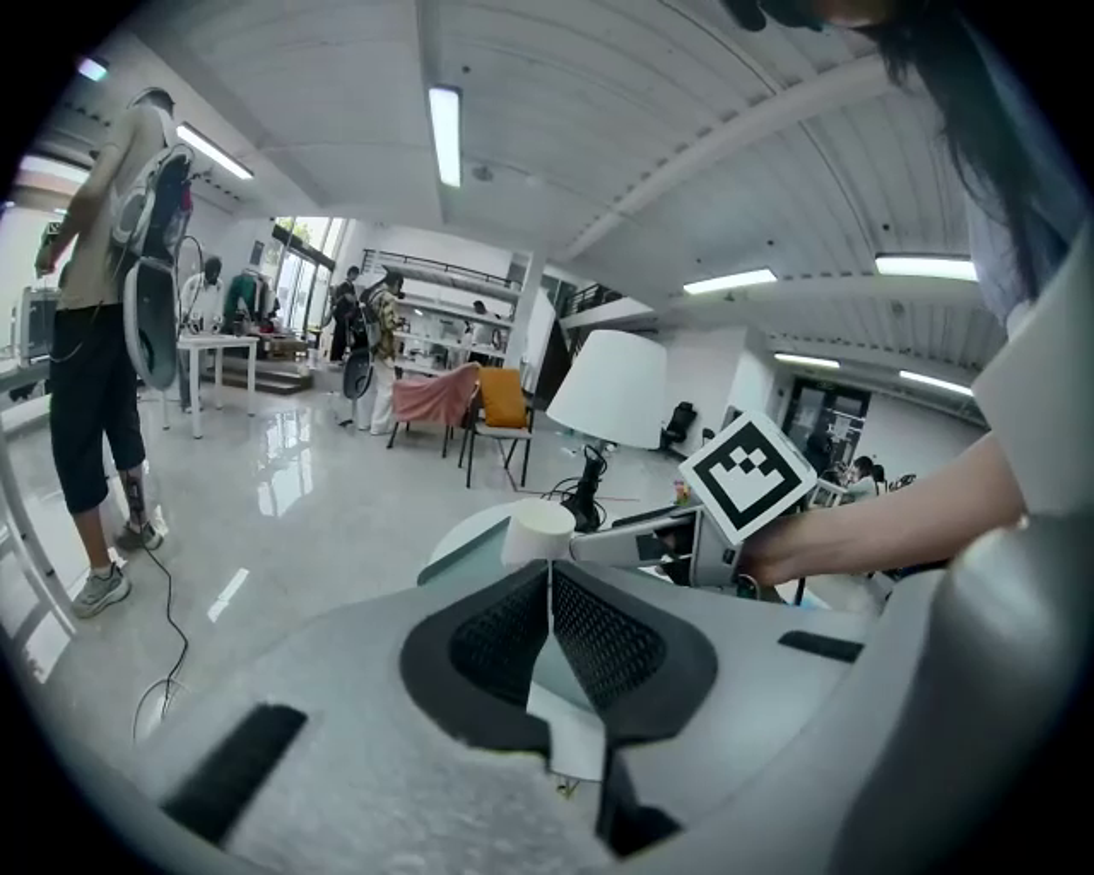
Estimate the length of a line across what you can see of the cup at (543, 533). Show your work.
Physical size ≈ 8.0 cm
Edges: (506, 533), (573, 533)
Size in the image = 573 - 506 = 67 px
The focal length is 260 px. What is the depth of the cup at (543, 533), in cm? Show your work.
Depth = focal length · physical size / size in the image = 260 · 8.0 / 67 = 31.0 cm
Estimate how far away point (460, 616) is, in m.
0.063
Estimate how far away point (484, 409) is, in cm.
183.4
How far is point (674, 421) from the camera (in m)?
4.776
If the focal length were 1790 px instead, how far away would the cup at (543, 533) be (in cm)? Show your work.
Depth = focal length · physical size / size in the image = 1790 · 8.0 / 67 = 213.7 cm
